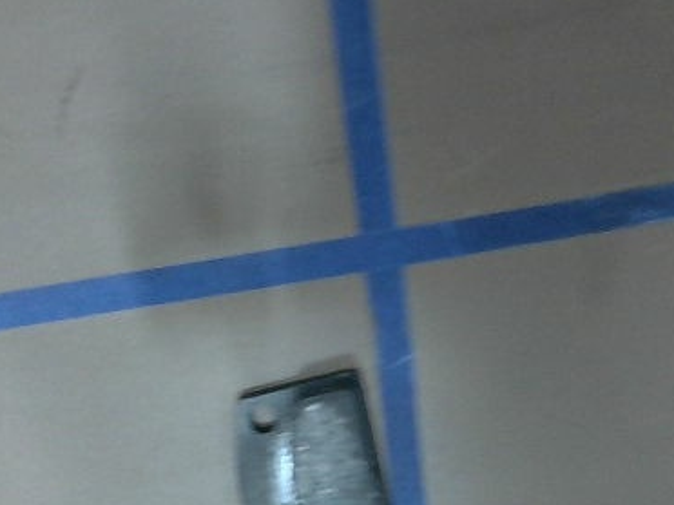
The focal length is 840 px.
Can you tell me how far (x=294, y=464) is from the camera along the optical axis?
0.746 ft

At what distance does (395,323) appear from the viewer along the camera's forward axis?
0.23 meters

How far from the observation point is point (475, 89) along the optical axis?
0.691 feet

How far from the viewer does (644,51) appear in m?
0.21

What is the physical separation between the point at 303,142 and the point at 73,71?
0.06 meters

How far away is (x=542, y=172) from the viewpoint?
21.7cm

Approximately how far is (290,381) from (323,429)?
0.054 feet

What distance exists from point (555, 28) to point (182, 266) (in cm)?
11.1

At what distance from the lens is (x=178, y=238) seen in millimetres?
218

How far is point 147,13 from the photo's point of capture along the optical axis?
0.20 m

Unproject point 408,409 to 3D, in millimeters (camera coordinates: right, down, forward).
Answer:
(20, 44, 234)

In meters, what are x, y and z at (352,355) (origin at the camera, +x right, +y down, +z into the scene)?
(0.004, 0.028, 0.229)

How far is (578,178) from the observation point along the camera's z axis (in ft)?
0.71

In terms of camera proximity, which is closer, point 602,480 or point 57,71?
point 57,71

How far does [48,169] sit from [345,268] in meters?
0.08

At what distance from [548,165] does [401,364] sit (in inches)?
2.58

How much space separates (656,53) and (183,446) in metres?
0.16

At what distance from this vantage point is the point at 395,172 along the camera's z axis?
21.5 centimetres

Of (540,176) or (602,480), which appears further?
(602,480)

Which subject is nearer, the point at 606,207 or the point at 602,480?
the point at 606,207

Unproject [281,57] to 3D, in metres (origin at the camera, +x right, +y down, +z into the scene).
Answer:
(-0.013, -0.047, 0.207)
